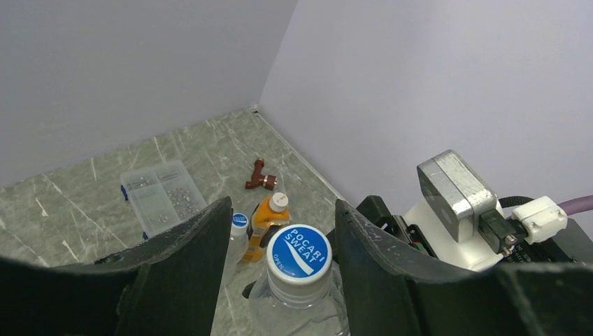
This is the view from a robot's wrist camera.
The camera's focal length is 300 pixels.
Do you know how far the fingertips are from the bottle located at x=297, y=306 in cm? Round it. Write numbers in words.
Five centimetres.
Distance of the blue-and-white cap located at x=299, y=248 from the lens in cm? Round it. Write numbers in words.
Thirteen centimetres.
